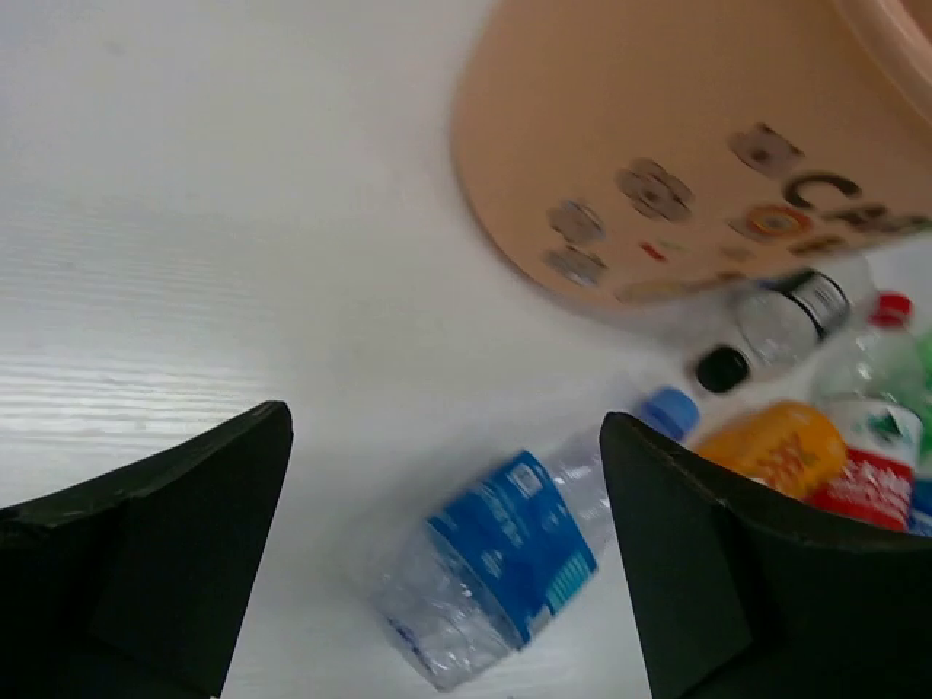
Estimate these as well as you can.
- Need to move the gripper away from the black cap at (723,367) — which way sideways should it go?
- left
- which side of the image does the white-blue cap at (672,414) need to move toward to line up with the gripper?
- left
